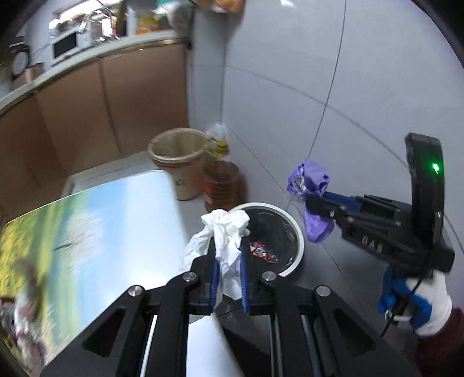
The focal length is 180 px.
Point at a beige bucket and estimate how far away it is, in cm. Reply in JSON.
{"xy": [176, 151], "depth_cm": 86.3}
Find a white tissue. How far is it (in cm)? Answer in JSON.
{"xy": [228, 227], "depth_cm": 11.2}
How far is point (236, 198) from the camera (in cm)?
79.1
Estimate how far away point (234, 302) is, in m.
0.564
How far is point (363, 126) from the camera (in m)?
0.232
